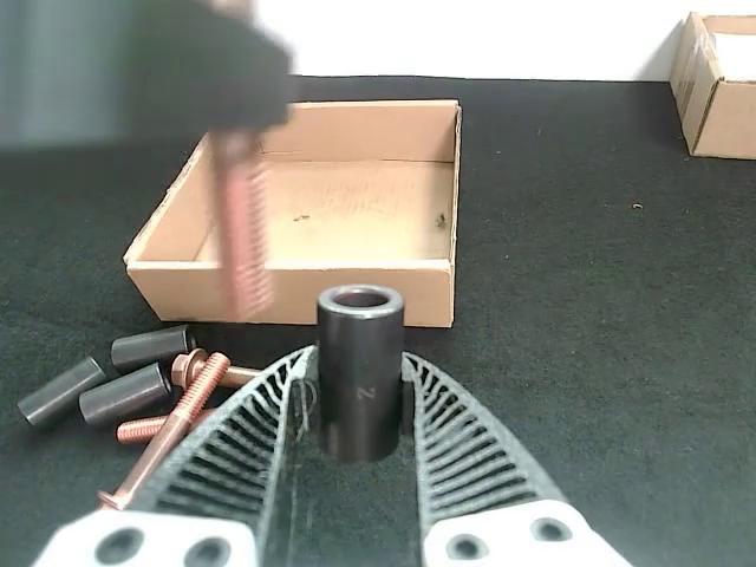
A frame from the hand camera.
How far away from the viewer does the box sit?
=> ~0.253m.
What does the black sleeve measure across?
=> ~0.018m.
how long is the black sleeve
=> ~0.040m.
